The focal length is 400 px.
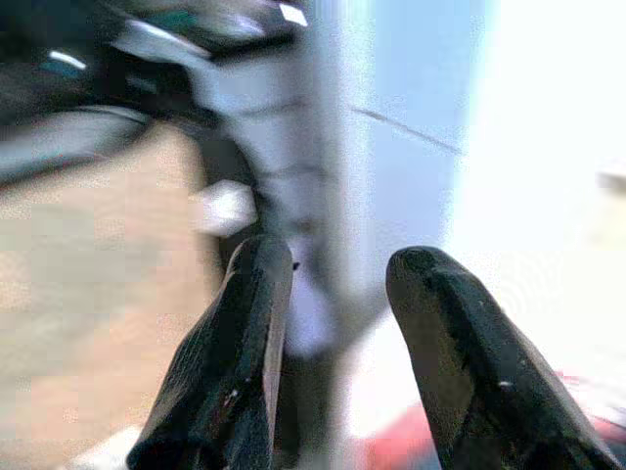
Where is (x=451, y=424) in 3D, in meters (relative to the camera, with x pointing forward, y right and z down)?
(0.068, 0.025, 0.034)

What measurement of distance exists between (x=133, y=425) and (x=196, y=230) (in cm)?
24.4

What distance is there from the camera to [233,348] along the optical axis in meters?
0.06

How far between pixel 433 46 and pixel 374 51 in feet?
0.20

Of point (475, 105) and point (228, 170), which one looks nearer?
point (475, 105)

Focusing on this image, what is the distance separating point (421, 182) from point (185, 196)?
0.701ft

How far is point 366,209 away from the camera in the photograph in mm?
395

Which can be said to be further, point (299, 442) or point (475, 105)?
point (299, 442)

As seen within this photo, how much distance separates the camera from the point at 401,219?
35.8cm

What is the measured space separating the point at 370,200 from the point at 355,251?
78 millimetres

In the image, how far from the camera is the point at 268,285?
7.5 cm

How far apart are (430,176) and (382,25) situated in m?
0.12

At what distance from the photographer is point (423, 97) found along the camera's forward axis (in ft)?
0.91

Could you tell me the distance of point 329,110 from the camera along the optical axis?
36.3 centimetres

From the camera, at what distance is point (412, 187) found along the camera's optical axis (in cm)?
32.8

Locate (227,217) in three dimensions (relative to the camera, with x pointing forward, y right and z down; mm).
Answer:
(417, -86, -12)

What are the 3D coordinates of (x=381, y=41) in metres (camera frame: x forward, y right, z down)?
(0.288, 0.053, -0.136)

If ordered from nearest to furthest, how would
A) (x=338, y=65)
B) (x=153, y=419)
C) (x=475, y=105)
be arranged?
(x=153, y=419) < (x=475, y=105) < (x=338, y=65)

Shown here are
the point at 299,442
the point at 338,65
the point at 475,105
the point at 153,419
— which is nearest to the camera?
the point at 153,419

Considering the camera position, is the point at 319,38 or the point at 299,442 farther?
the point at 299,442

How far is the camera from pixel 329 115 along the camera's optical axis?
14.41 inches

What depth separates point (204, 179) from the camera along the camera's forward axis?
1.254 feet

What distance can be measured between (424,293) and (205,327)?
4.2 centimetres
